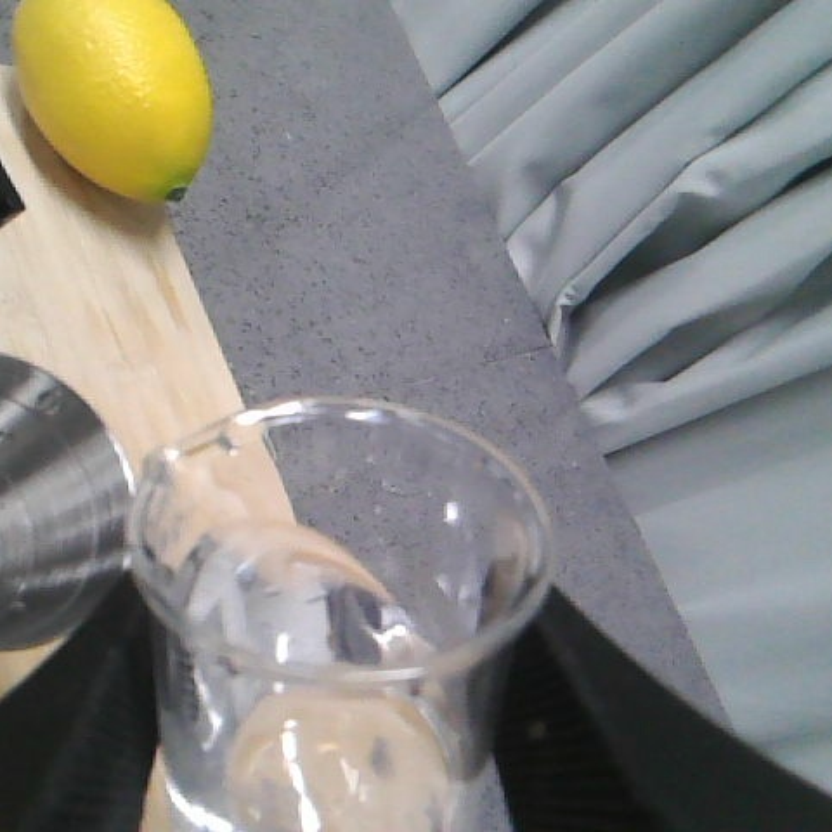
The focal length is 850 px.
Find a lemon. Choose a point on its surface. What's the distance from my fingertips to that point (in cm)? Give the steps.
Where the fingertips would meet: at (342, 628), depth ≈ 11.7 cm
Lemon: at (110, 70), depth ≈ 29.0 cm
Ahead = object depth - fingertip depth = 29.0 - 11.7 = 17.3 cm
Right of the fingertips ≈ -7.8 cm
Down from the fingertips ≈ -14.3 cm
Straight-line distance = √(ahead² + right² + down²) = √(17.3² + (-7.8)² + (-14.3)²) = 23.8 cm
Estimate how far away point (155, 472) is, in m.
0.10
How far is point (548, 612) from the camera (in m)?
0.10
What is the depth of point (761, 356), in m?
0.52
